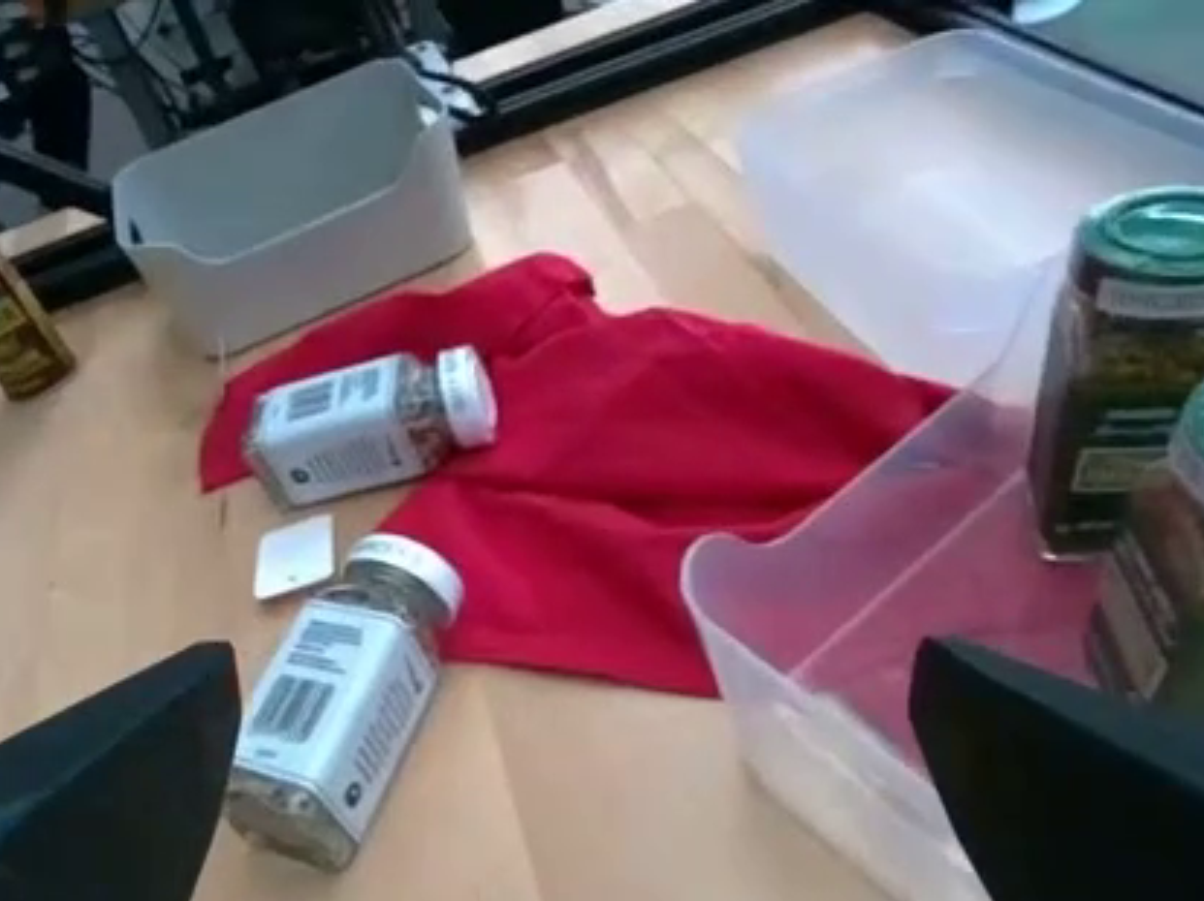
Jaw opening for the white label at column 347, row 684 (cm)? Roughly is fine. 5 centimetres
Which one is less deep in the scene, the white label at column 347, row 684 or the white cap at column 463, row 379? the white label
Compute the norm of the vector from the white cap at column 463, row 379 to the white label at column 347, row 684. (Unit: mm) 152 millimetres
